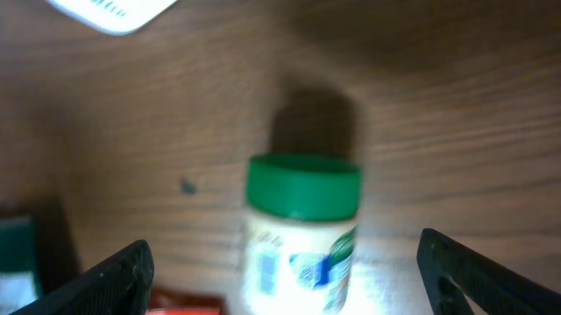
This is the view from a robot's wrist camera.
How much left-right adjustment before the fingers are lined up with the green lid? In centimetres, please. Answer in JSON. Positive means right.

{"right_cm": 1.2}

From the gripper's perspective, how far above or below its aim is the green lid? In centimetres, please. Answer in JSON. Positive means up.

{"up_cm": 0.2}

